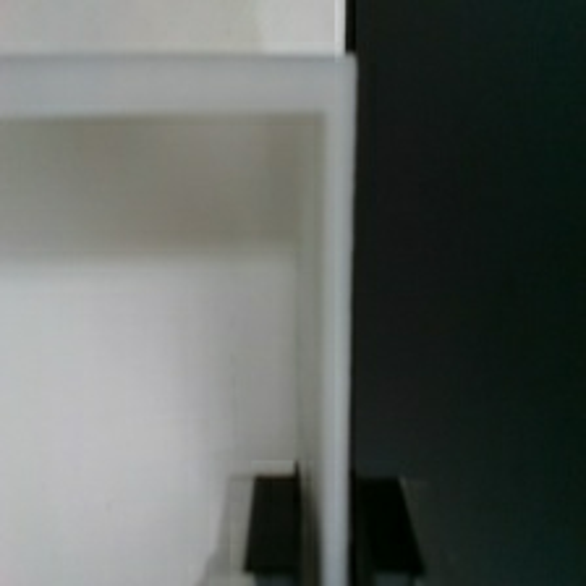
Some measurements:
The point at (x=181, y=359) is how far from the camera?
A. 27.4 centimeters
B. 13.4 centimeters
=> B
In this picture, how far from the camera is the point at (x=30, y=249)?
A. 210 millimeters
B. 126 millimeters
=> B
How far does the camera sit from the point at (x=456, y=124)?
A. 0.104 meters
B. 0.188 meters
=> B
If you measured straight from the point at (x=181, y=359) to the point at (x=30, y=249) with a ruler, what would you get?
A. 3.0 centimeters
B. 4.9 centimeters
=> B
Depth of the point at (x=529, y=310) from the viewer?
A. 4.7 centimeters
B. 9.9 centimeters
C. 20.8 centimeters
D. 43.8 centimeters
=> C
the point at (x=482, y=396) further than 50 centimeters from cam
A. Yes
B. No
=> B
